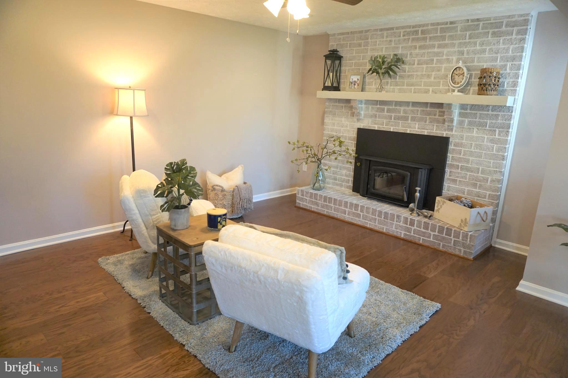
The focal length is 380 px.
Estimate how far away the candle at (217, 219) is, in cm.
261.2
